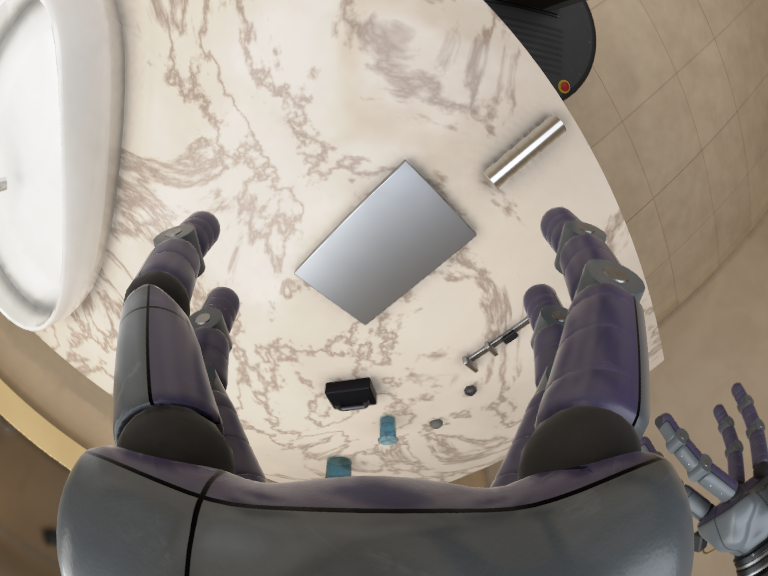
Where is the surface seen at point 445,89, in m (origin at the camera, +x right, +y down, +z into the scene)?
(0.071, -0.229, 0.318)

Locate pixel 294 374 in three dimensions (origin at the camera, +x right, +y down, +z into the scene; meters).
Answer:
(-0.172, 0.166, 0.587)

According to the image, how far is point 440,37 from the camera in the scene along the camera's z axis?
11.07 inches

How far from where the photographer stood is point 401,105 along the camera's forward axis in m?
0.33

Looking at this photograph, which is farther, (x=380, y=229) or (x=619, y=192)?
(x=619, y=192)

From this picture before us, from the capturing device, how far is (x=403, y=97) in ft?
1.06

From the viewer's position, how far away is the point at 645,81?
915 millimetres

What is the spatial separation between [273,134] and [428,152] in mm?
190

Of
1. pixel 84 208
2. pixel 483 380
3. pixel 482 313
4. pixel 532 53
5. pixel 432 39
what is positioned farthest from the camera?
pixel 532 53

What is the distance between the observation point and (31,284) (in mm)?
432

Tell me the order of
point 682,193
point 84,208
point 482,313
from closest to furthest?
1. point 84,208
2. point 482,313
3. point 682,193

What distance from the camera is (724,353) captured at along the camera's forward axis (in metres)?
1.23

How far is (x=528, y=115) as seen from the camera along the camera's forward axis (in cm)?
33.1

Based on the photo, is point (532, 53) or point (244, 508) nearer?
point (244, 508)

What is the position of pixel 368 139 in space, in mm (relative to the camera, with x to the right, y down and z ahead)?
(-18, -176, 353)

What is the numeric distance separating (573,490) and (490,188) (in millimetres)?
408

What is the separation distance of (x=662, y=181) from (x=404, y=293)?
5.660 feet

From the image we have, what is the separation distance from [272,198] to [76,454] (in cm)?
98.3

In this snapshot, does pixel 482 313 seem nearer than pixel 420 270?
No

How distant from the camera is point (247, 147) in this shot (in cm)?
35.0

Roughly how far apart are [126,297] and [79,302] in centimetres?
64.9

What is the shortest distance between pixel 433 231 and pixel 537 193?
0.512 ft

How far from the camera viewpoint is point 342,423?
0.69m
